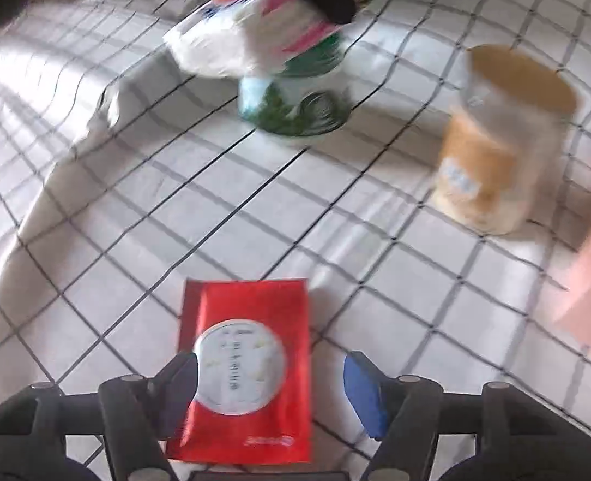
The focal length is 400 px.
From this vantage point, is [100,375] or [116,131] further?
[116,131]

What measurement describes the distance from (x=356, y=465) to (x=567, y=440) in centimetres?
11.2

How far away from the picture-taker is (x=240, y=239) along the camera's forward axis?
8.82 inches

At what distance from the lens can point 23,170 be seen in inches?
10.93

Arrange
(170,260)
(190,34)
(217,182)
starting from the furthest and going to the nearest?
1. (217,182)
2. (170,260)
3. (190,34)

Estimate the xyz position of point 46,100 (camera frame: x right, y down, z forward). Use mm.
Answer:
(-247, -146, 330)

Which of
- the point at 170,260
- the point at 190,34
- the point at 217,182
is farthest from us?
the point at 217,182

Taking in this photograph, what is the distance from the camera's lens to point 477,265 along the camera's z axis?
215 mm

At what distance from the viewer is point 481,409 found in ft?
0.242

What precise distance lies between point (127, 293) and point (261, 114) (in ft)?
0.455

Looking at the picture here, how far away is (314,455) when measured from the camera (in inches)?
5.99

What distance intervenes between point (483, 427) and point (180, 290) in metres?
0.169

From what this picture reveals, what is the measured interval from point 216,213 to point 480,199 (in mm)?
156

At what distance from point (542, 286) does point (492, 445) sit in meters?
0.183

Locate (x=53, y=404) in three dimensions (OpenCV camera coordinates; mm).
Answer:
(-50, 34, 67)

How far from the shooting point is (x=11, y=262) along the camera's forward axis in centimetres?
20.5

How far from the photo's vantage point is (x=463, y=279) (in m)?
0.209

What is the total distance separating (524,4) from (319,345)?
36.1 cm

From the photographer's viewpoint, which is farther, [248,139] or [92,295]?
[248,139]

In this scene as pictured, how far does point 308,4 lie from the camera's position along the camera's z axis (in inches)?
5.03

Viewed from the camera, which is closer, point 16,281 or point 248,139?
point 16,281

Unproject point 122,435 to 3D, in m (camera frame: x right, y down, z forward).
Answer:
(-0.031, 0.036, 0.063)

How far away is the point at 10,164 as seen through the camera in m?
0.286
